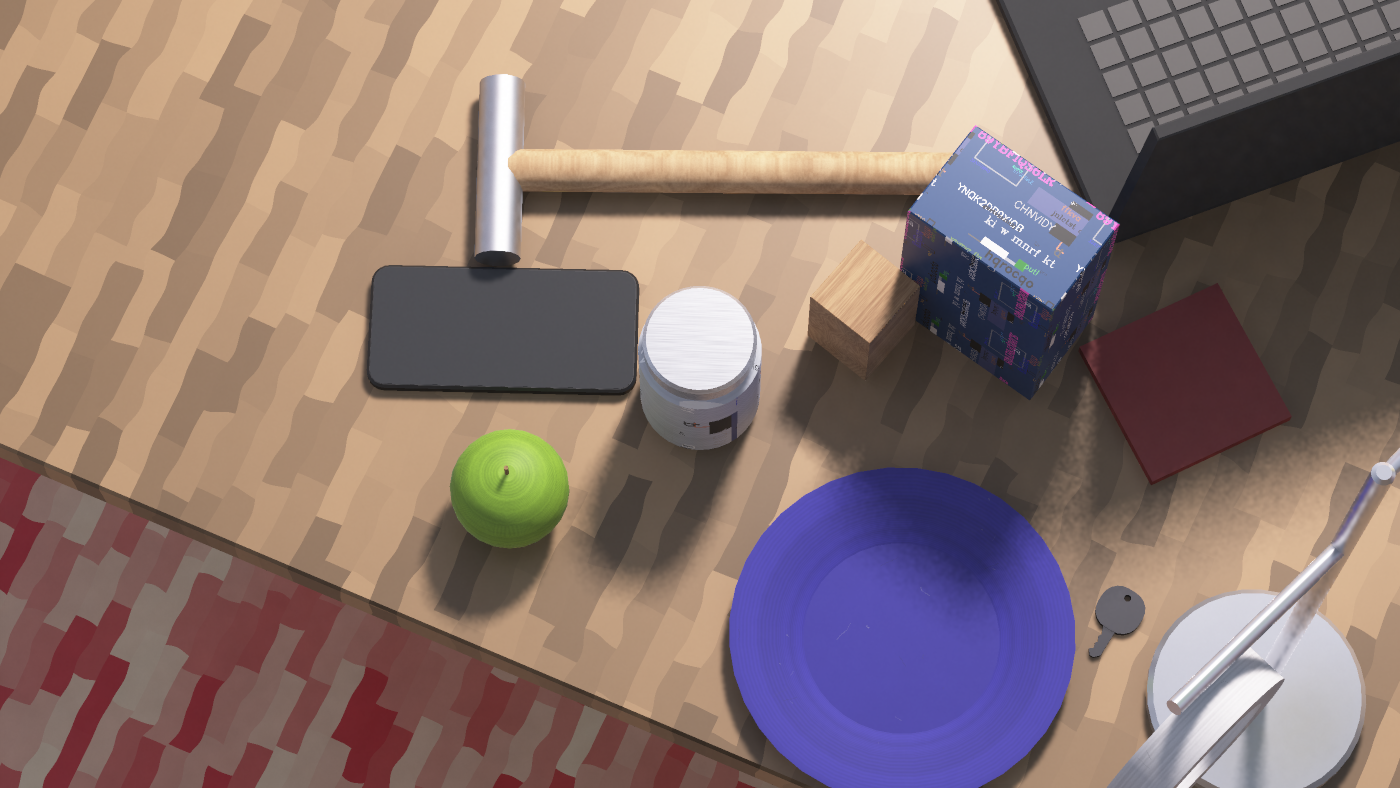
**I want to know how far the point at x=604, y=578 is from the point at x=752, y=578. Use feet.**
Somewhere around 0.3 ft.

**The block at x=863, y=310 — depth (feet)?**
About 7.1 ft.

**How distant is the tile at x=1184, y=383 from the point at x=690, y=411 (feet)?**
My estimate is 1.0 ft.

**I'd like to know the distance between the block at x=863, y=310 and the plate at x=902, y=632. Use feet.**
I get 0.6 ft.

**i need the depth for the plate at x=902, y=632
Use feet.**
I'd say 7.1 ft.

